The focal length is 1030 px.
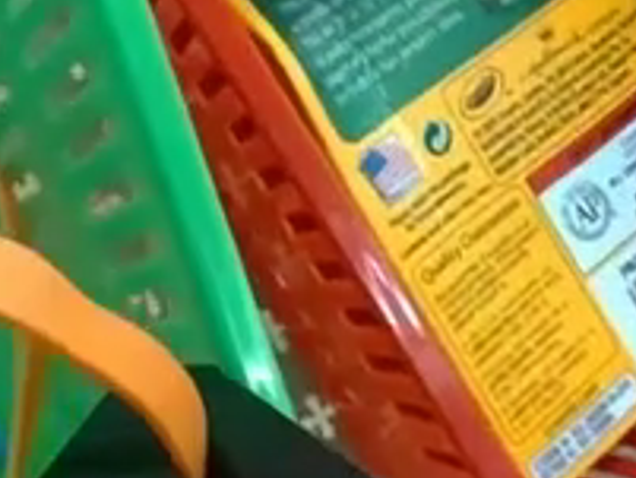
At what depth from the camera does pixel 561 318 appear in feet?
0.586

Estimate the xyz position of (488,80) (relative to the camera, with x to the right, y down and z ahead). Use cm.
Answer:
(2.6, -2.6, 17.6)

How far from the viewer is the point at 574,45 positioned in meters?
0.185

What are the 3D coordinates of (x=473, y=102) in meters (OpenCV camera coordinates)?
(0.023, -0.022, 0.174)

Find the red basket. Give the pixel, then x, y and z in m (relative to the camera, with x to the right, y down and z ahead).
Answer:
(520, 83), at (0.031, -0.025, 0.179)

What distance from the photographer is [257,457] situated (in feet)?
0.273

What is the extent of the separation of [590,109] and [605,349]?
40mm

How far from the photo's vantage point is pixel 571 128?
18.3 cm

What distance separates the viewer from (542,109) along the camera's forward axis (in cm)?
18.1

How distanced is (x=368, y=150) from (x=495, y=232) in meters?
0.026

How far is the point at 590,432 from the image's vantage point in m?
0.178

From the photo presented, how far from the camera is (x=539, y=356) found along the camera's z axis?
17.5cm

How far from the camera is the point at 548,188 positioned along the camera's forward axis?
0.591 feet

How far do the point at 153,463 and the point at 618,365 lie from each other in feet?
0.386
